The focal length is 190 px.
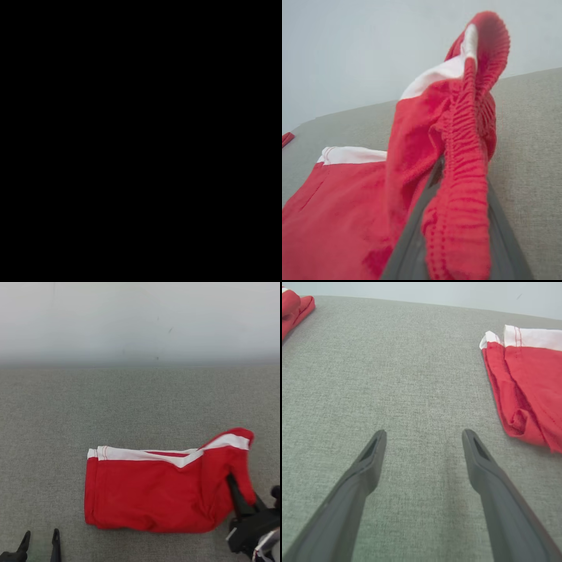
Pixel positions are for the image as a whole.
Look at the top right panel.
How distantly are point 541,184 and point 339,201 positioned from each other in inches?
7.79

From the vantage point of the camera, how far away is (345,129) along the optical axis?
0.409 meters

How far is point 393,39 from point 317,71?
1.115 ft

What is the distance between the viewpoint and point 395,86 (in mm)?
682

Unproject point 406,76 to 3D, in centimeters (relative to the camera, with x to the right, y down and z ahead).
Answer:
(-4.5, -20.0, 64.3)

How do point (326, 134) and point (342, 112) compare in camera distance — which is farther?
point (342, 112)

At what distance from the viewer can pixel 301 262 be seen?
175mm

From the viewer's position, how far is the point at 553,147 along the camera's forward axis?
16.1cm

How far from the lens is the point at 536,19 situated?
0.413m

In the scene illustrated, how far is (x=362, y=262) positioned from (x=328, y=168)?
0.562 ft

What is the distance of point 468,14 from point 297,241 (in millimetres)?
538

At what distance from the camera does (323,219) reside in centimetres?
20.5

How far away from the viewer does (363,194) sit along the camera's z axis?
209 mm

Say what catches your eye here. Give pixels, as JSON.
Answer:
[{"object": "elastic waistband", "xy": [465, 163]}]

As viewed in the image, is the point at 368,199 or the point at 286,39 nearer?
the point at 368,199

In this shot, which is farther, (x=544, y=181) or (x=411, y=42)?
(x=411, y=42)

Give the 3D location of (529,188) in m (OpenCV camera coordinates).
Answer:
(0.088, 0.040, 0.141)

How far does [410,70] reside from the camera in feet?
2.049
